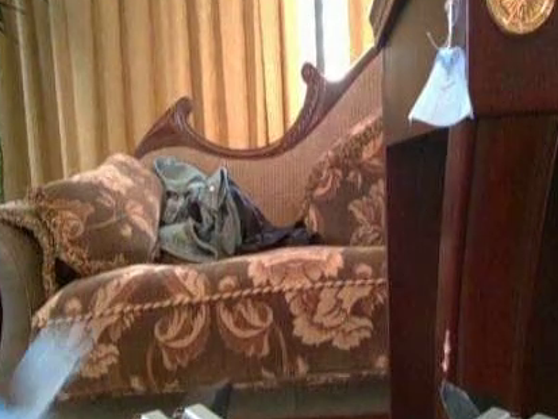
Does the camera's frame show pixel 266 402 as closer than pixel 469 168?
No

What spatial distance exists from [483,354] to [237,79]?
237.1 centimetres

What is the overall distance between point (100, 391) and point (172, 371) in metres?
0.18

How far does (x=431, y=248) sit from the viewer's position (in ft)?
2.16

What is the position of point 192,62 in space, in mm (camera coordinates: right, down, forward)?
(-488, -628, 2613)

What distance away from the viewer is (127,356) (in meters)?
1.05

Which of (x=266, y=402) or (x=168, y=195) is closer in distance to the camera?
(x=266, y=402)

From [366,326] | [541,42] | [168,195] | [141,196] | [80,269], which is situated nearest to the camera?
[541,42]

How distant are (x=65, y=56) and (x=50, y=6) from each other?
217 millimetres

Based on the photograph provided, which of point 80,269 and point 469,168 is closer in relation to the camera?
point 469,168

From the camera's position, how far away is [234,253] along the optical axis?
160.6 centimetres

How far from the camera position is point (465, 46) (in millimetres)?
292

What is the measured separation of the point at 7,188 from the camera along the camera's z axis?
2663 mm

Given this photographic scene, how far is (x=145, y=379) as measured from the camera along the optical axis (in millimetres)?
1047

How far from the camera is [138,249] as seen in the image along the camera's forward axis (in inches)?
51.87

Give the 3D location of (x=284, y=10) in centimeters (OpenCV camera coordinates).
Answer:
(3.8, -82.3, 249.0)

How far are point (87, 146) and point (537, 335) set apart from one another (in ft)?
9.08

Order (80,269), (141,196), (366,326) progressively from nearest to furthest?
(366,326) → (80,269) → (141,196)

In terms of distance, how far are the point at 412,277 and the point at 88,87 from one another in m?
2.46

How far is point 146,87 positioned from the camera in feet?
8.72

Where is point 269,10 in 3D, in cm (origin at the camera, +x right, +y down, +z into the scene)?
(-4.4, -82.0, 248.8)

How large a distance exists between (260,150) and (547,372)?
5.668 feet

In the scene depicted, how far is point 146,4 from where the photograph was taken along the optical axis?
102.24 inches
